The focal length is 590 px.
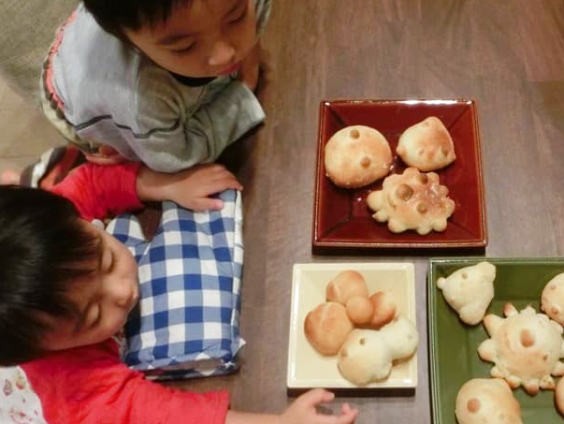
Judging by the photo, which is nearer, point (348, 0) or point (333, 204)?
point (333, 204)

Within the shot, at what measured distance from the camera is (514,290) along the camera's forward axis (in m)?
0.81

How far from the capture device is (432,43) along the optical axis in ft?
3.34

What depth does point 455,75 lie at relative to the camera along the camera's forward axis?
0.98 meters

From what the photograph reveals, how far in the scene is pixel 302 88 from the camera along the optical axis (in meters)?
1.02

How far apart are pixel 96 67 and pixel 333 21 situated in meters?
0.42

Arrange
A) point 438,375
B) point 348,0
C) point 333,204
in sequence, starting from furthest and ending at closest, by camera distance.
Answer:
1. point 348,0
2. point 333,204
3. point 438,375

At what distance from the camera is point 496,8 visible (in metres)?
1.02

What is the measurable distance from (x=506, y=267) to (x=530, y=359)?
0.13 meters

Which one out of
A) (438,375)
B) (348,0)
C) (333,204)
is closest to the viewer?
(438,375)

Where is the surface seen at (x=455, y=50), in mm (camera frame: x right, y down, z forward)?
(308, -287, 1004)

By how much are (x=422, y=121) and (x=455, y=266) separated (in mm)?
248

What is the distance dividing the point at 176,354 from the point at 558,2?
0.88 metres

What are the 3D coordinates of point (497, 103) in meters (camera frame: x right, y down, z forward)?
(0.36, -0.18, 0.95)

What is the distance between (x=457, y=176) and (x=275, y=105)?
337mm

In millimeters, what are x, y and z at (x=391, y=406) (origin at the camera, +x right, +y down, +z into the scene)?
(145, 255, 771)

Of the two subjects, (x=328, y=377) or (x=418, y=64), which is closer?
(x=328, y=377)

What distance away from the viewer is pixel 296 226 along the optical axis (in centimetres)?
91

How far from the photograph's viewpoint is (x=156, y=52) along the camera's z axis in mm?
795

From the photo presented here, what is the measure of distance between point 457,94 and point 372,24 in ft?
0.69

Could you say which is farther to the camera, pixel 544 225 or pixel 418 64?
pixel 418 64

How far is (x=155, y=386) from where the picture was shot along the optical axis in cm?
83

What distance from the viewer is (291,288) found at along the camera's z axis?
865 millimetres
